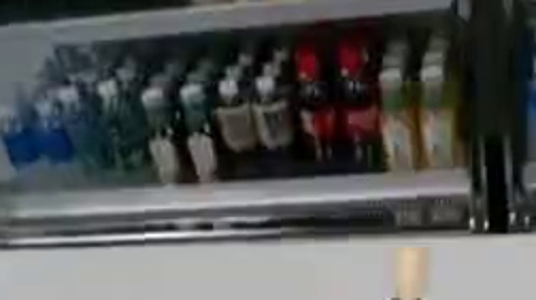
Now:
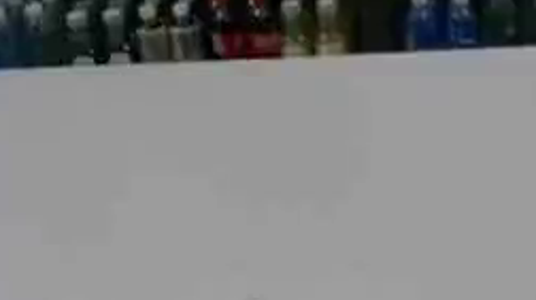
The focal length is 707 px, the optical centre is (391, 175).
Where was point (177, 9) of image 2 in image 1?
[261, 84]
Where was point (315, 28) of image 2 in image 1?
[419, 103]
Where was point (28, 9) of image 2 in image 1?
[102, 88]
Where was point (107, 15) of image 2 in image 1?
[185, 93]
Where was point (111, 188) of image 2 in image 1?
out of view
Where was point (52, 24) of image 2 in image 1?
[127, 104]
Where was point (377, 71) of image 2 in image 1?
[535, 269]
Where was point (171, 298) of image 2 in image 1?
out of view
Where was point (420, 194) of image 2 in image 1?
out of view
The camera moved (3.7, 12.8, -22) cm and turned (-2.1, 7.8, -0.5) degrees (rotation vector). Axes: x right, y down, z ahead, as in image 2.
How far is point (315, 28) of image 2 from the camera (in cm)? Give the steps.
In image 1: (419, 103)
Lens distortion: small
With the camera's turn undone = (419, 103) rotated by (2.1, -7.8, 0.5) degrees = (323, 76)
Shift in y = 76 - 28 = 48 px
Pixels from centre = 76 - 175 = -99 px
Depth = (focal length * move down - pixels from centre * move ahead) / shift = (707 * 12.8 - (-99) * (-22)) / 48 = (9049.6 - 2178) / 48 = 6871.6 / 48 = 143.2 cm
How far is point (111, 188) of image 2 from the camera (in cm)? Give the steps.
In image 1: out of view, so can't triangulate
Estimated depth ≈ 47.7 cm
